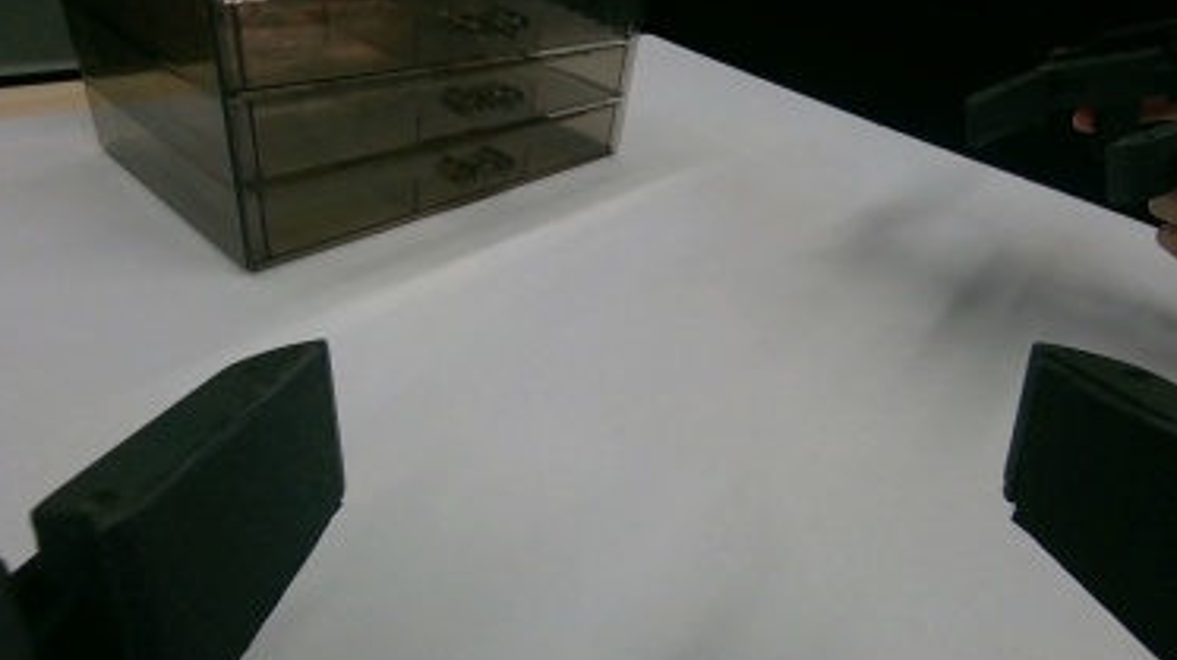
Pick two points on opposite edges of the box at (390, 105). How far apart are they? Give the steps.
True span: about 26.0 cm
Edges: (93, 105), (623, 105)
Span in the image = 623 - 93 = 530 px
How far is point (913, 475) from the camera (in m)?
0.252
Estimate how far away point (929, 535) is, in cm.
23.0
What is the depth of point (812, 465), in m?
0.247
